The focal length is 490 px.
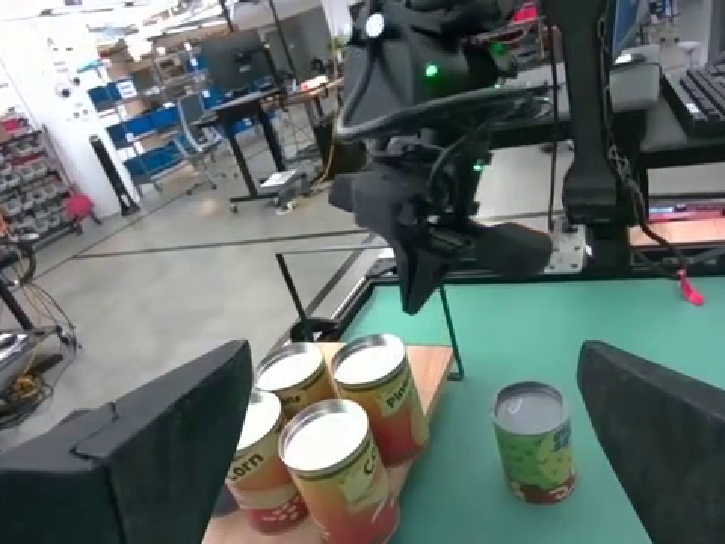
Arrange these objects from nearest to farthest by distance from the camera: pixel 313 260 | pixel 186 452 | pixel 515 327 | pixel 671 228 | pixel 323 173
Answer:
pixel 186 452 → pixel 515 327 → pixel 671 228 → pixel 313 260 → pixel 323 173

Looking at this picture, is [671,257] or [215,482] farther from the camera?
[671,257]

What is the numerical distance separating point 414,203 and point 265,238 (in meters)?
3.787

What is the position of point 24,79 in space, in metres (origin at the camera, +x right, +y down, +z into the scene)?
(-3.550, -2.027, 5.186)

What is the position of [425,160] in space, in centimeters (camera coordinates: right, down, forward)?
(4.3, -7.7, 33.8)

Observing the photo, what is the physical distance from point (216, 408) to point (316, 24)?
585.8 cm

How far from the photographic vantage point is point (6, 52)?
16.575 ft

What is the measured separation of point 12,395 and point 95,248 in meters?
2.646

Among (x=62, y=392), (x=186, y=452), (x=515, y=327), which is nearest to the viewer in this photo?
(x=186, y=452)

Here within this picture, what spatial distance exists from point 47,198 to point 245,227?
2.740 m

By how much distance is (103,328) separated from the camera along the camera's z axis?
10.872ft

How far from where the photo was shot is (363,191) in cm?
34.1

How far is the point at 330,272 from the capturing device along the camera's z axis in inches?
124.10

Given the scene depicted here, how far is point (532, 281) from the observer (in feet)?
2.347

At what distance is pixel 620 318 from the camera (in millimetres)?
591

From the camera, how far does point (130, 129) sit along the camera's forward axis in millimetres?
5683

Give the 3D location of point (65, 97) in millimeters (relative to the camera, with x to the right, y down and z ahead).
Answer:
(-3251, -1913, 5398)

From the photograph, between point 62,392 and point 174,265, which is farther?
point 174,265

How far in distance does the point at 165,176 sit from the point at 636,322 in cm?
615.3

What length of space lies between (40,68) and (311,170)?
123.17 inches

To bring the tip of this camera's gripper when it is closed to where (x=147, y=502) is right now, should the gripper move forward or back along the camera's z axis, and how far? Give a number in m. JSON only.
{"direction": "back", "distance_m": 0.042}

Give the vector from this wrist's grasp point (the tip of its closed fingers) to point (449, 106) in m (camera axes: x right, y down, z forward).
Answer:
(0.041, -0.122, 0.191)

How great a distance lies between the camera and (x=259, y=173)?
17.922 feet

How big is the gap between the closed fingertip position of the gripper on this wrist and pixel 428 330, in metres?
0.580

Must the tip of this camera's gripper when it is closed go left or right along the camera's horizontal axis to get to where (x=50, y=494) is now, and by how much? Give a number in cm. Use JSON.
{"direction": "left", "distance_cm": 4.4}

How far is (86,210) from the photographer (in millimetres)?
5736

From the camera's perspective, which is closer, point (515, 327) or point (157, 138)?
point (515, 327)
